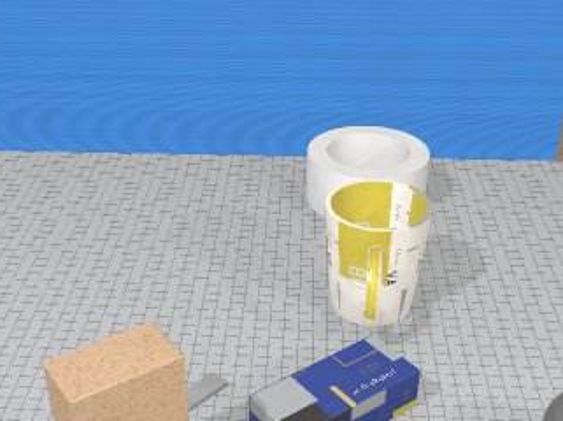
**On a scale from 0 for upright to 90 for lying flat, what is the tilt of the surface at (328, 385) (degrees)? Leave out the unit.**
90

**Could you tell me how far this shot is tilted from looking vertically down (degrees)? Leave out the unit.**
60

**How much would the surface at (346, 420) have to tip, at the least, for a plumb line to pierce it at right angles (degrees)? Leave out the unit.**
89

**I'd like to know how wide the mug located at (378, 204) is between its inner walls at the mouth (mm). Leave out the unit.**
70

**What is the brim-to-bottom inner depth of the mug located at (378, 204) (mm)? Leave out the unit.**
84

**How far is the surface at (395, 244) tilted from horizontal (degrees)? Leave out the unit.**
86

